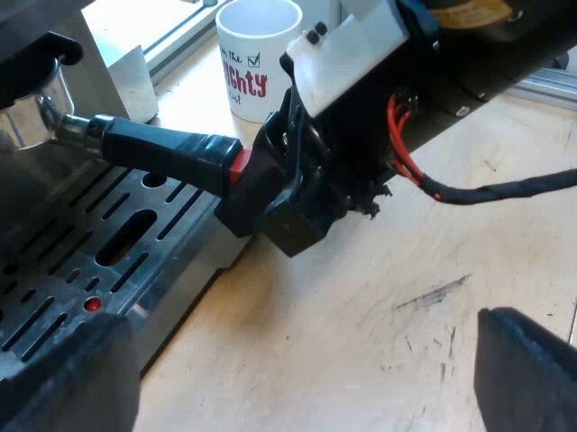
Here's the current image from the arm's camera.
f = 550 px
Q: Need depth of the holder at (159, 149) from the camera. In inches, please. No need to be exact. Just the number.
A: 11
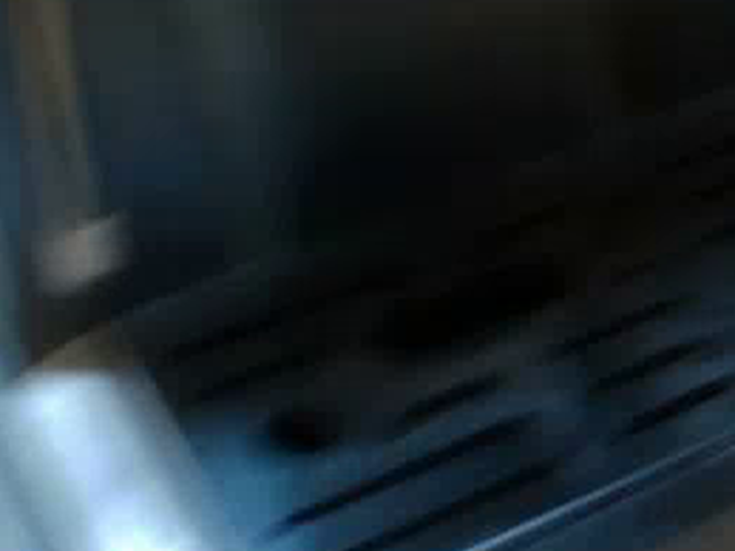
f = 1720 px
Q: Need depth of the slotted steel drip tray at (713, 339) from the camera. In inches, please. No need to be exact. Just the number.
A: 16
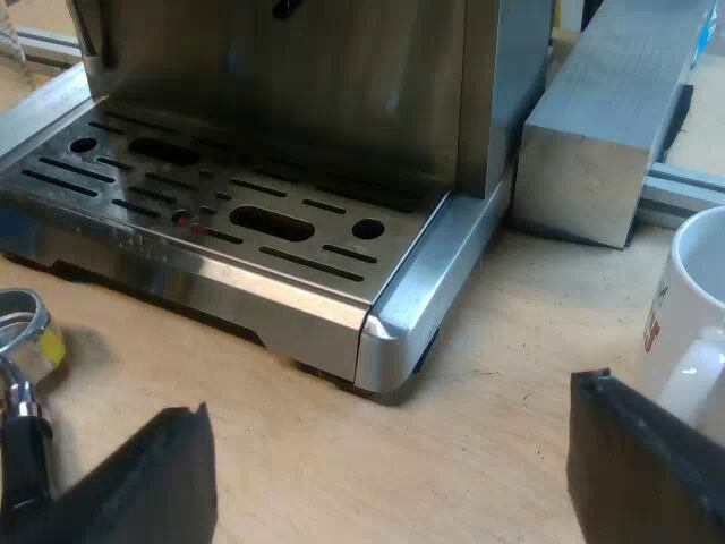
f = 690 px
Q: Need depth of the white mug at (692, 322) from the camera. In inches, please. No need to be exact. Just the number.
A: 12
